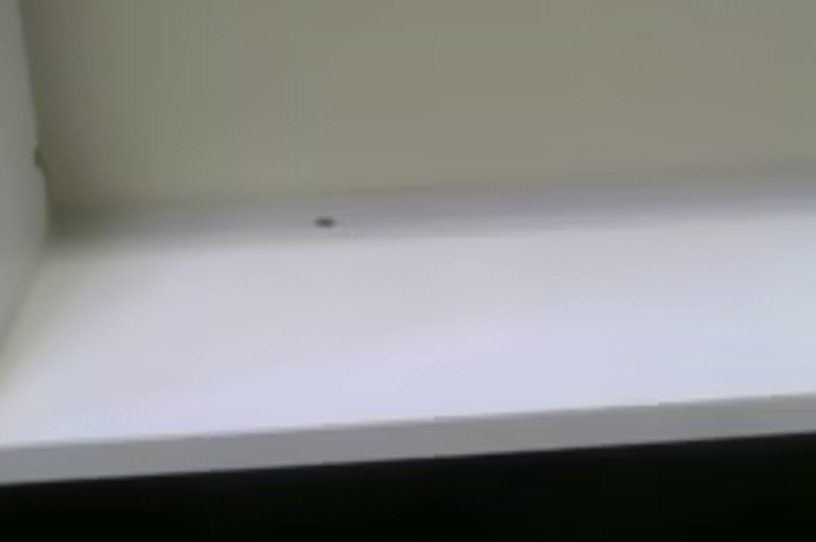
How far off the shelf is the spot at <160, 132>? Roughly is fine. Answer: 3 centimeters
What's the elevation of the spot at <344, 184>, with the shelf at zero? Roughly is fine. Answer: 0 centimeters
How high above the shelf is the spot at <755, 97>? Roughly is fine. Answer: 3 centimeters
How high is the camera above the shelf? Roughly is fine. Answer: 17 centimeters
